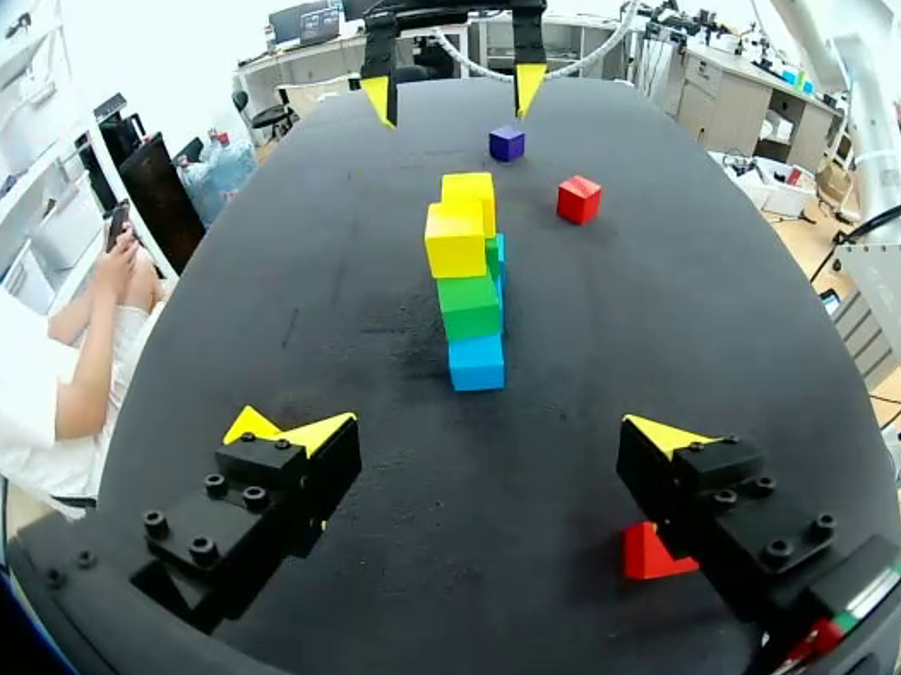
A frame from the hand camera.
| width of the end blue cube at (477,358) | 2.9 cm |
